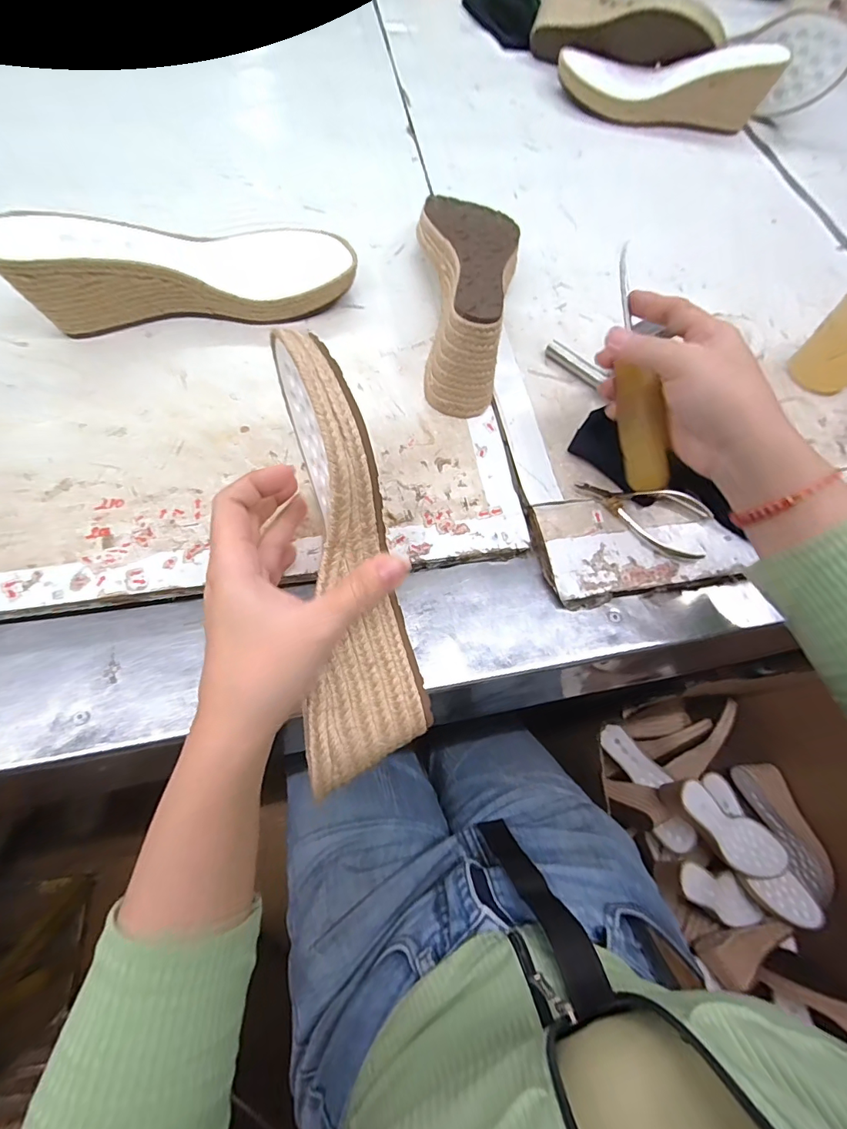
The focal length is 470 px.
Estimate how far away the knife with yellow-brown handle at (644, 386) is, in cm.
31.9
